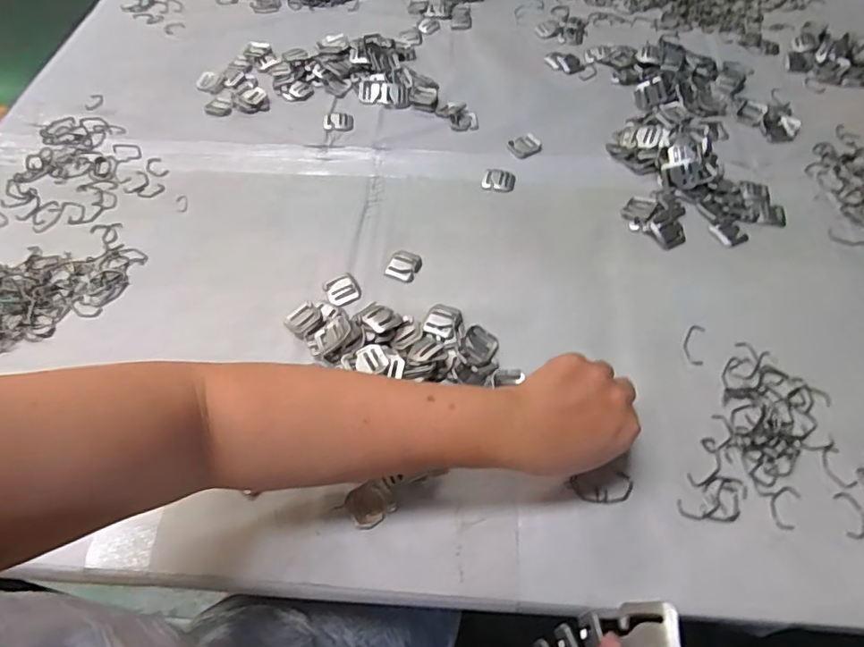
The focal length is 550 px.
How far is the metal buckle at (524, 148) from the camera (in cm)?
64.7
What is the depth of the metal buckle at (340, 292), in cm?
52.3
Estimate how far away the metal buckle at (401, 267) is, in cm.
54.0
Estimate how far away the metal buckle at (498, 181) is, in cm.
61.5
